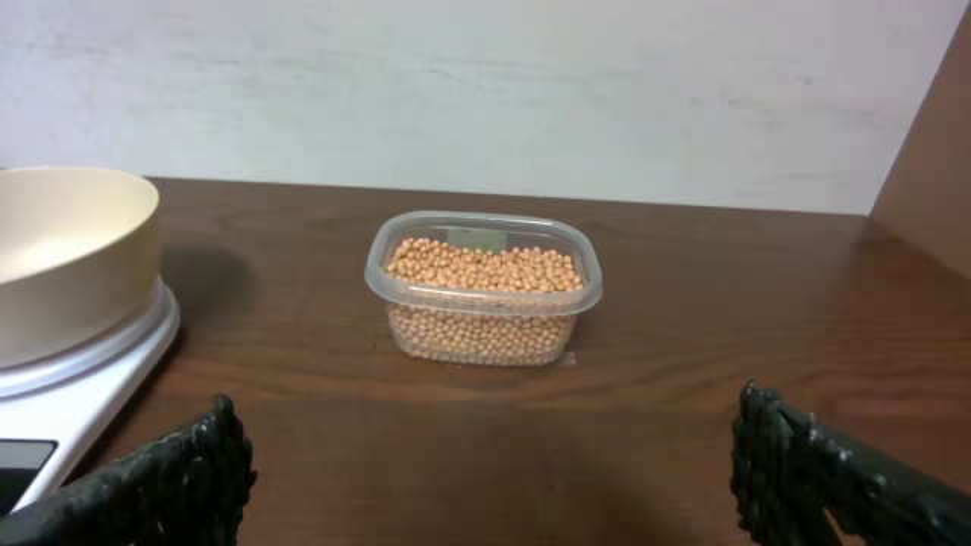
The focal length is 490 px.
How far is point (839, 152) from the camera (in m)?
0.61
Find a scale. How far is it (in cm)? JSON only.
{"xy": [65, 392], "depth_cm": 27.8}
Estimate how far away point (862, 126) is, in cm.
59.1
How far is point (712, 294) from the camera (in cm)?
44.8
